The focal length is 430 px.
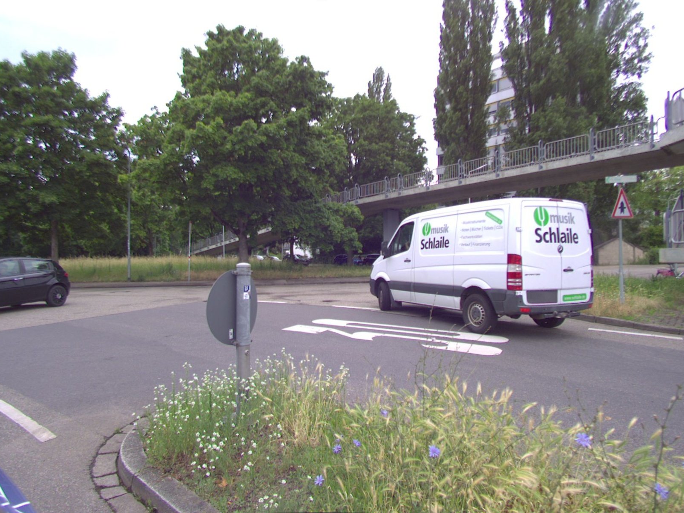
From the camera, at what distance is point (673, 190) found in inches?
2760

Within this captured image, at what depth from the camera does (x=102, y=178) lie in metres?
21.4

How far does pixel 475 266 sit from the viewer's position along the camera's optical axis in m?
7.73

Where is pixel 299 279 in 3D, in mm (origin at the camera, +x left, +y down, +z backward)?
(2512, 1293, -24779)

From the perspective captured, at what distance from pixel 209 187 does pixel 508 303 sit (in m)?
15.5

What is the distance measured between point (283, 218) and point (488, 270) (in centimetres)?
1722

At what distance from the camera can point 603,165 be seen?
19929 millimetres

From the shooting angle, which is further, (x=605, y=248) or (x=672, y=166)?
(x=672, y=166)

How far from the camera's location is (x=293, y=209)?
78.7 feet

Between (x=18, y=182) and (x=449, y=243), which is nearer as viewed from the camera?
(x=449, y=243)

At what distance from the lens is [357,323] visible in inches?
348

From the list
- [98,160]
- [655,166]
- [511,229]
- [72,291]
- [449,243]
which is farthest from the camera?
[98,160]

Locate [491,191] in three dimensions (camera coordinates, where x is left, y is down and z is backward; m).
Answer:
(-8.32, -3.54, -24.16)

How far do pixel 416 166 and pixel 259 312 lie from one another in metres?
29.8

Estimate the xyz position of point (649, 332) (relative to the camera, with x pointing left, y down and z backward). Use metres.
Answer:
(-5.73, 1.37, -8.21)

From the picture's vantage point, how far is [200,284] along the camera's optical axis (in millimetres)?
22632

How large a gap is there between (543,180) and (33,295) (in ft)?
72.1

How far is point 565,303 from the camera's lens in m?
6.87

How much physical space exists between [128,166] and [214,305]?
50.2ft

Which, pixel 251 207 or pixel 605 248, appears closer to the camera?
pixel 605 248

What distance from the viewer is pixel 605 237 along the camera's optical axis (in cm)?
748

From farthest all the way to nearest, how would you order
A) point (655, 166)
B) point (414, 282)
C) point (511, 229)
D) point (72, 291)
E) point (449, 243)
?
point (655, 166)
point (72, 291)
point (414, 282)
point (449, 243)
point (511, 229)

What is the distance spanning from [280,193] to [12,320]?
53.5ft
